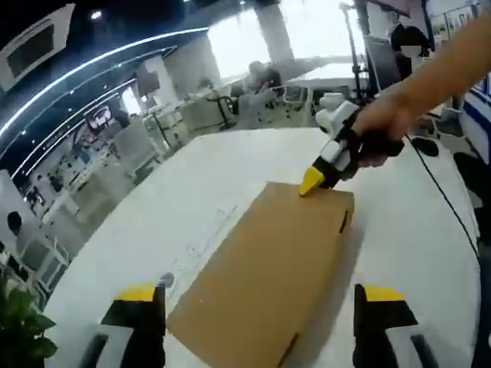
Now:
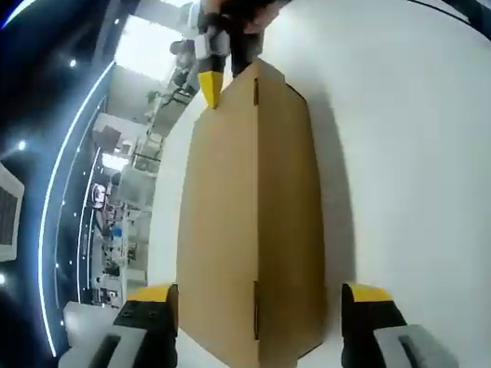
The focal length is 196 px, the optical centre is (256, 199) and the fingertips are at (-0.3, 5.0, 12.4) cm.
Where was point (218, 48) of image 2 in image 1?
[338, 162]
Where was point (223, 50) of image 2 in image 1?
[340, 166]
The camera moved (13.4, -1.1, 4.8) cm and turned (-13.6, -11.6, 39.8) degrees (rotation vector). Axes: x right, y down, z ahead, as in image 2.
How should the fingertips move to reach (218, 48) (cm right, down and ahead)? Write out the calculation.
Match in image 1: (338, 162)
Lens distortion: too large to triangulate
Depth: about 17.5 cm
Right of the camera: about -4.4 cm
Down from the camera: about -17.5 cm
From the fingertips = (right, down, depth) - fingertips = (-4.4, -17.5, 17.5) - (-0.3, 5.0, 12.4) = (-4.1, -22.5, 5.1) cm
Is that point where the fingertips would close? no
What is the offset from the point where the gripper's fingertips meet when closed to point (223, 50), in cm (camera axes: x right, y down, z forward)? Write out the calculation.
Match in image 1: (340, 166)
Lens distortion: too large to triangulate
Depth: about 17.5 cm
Right of the camera: about -3.8 cm
Down from the camera: about -17.1 cm
From the fingertips = (right, down, depth) - fingertips = (-3.8, -17.1, 17.5) - (-0.3, 5.0, 12.4) = (-3.5, -22.1, 5.1) cm
Is that point where the fingertips would close? no
